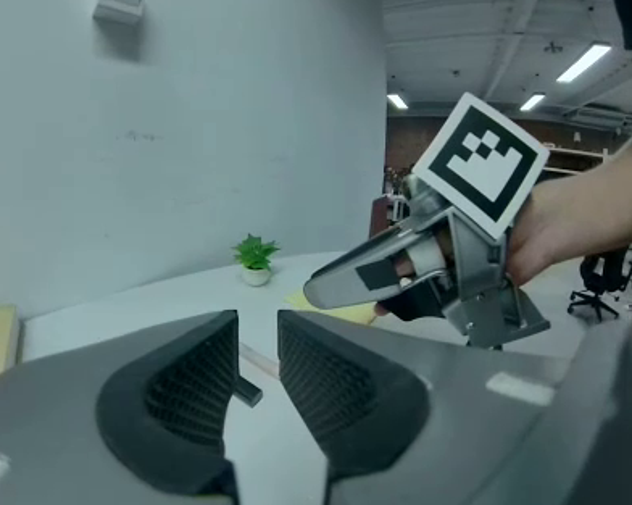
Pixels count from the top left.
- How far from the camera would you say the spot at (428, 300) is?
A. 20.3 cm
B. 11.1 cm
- A
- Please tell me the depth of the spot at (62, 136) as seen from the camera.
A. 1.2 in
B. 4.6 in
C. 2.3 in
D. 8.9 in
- D
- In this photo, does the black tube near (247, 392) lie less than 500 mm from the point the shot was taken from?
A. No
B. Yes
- B
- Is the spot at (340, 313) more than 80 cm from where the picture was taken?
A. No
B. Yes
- A
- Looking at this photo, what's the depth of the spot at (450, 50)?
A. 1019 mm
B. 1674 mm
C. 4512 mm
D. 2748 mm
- D
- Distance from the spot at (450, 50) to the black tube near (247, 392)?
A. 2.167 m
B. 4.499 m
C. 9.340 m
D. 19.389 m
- B
